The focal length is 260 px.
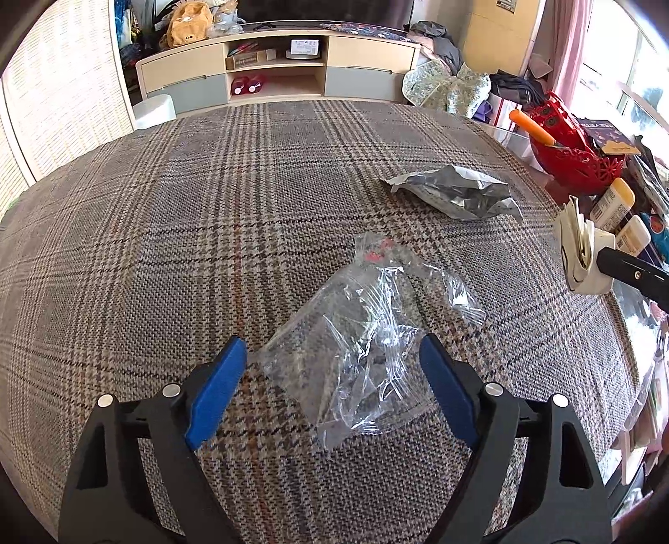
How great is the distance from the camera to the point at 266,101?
1084 millimetres

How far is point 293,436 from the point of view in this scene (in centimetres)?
10.2

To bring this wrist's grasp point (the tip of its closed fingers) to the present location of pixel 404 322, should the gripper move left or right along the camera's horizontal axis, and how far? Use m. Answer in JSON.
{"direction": "right", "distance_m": 0.040}

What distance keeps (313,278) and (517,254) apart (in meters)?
0.175

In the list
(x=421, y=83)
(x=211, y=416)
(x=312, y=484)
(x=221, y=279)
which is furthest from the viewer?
(x=421, y=83)

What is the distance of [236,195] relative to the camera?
189mm

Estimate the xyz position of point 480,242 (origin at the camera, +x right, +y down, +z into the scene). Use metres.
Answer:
(0.117, -0.022, 0.185)

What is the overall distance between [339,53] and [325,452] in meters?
1.404

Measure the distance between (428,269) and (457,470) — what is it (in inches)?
5.03

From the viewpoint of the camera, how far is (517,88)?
0.911 meters

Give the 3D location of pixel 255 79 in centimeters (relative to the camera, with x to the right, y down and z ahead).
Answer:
(-43.0, -102.2, 106.2)

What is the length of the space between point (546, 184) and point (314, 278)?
0.376 metres

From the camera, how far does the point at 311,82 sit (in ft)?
3.914

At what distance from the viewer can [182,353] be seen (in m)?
0.117

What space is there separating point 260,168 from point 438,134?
9.53 inches

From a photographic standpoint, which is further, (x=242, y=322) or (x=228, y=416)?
(x=242, y=322)

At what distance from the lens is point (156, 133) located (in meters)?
0.259

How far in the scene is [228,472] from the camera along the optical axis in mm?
87

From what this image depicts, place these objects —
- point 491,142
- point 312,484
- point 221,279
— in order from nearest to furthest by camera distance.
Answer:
point 312,484 → point 221,279 → point 491,142

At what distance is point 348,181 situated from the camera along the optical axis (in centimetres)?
20.9

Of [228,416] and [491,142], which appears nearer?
[228,416]

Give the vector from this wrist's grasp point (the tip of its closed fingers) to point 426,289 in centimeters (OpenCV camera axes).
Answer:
(5.7, -2.2, 2.5)

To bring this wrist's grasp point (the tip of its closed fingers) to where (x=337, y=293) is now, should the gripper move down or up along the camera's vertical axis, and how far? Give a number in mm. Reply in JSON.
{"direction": "up", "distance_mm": 25}

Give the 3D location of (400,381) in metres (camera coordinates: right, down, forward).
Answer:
(0.033, 0.056, 0.119)

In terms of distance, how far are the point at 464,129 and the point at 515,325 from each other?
0.329 metres

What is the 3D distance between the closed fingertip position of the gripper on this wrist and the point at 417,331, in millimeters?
47

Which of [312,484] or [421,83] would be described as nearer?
[312,484]
